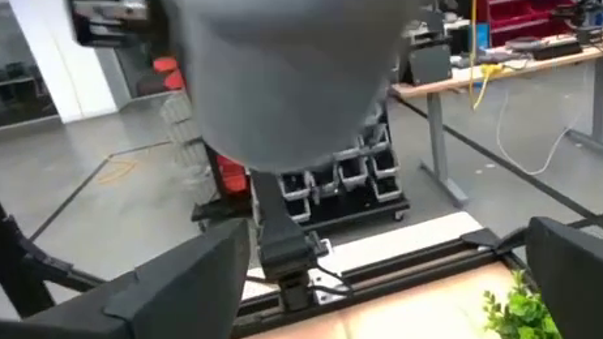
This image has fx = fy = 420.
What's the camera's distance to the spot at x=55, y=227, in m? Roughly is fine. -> Approx. 3.49 m
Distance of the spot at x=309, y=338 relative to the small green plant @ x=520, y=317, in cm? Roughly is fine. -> Approx. 35 cm
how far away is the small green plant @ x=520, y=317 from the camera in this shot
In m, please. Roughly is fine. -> Approx. 0.42 m
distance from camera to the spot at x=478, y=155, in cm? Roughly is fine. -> Approx. 306 cm
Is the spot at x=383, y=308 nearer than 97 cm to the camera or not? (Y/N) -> Y
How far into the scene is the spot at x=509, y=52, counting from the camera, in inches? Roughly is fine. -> Approx. 98 in
